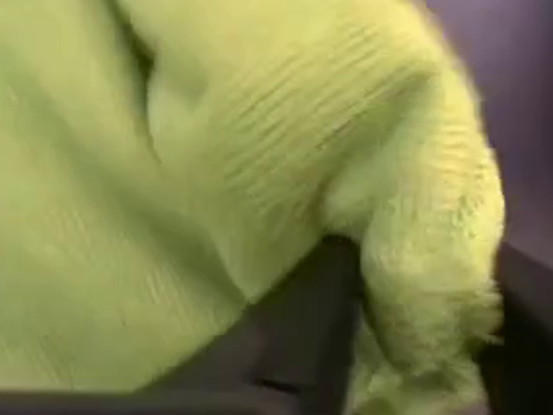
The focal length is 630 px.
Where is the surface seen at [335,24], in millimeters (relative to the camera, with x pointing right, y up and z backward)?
(10, 31, -105)

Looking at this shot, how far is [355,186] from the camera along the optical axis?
101mm

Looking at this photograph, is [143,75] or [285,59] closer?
[285,59]

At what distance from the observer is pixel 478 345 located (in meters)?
0.09

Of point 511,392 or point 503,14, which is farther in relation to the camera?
point 503,14

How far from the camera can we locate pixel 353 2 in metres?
0.11

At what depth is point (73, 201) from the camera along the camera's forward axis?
5.50 inches

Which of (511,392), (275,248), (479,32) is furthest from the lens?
(479,32)

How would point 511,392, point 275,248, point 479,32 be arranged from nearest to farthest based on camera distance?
point 511,392 < point 275,248 < point 479,32

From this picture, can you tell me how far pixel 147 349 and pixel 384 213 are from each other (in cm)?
7.3

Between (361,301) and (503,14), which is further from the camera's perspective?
(503,14)

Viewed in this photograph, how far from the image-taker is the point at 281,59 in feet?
0.35

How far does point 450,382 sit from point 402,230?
2.9 centimetres

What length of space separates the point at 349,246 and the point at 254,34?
0.04m

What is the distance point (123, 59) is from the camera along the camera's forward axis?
146 millimetres

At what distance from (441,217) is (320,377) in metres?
0.03

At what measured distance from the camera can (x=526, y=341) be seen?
7.8 cm

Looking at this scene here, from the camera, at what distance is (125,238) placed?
0.14m

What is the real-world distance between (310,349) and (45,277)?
0.278ft

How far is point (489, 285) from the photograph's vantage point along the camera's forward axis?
88mm

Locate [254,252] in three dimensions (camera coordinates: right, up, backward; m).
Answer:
(-0.004, -0.008, -0.119)

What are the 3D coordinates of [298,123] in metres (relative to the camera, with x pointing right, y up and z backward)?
(0.004, 0.014, -0.105)

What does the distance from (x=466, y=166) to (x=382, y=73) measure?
2.2 centimetres
